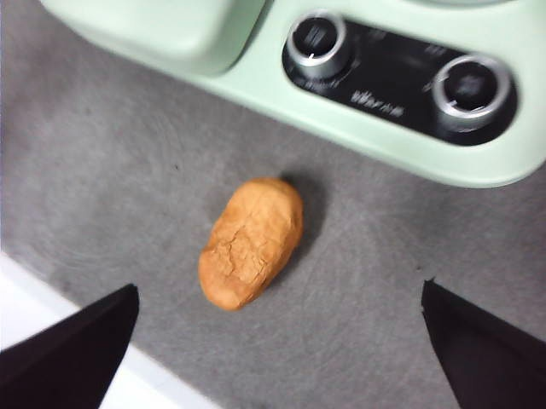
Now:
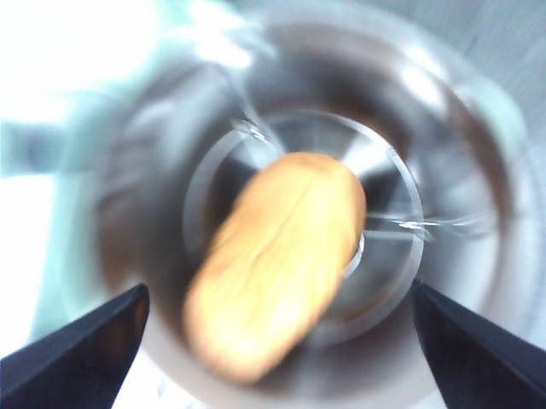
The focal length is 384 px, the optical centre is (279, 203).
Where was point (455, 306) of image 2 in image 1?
on the gripper
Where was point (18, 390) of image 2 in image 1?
on the gripper
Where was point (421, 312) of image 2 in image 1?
on the gripper
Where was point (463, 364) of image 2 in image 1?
on the gripper
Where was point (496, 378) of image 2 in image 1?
on the gripper
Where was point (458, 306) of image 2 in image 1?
on the gripper
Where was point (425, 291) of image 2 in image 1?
on the gripper
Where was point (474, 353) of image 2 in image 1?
on the gripper
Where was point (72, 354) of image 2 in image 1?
on the gripper
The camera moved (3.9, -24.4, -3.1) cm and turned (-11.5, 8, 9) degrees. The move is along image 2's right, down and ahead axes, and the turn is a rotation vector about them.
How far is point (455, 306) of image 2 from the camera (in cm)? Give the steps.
Match in image 1: it moves with the camera, so can't triangulate
Depth by eye ~ 10.3 cm
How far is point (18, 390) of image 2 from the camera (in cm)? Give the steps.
Match in image 1: it moves with the camera, so can't triangulate
Depth by eye ~ 7.0 cm
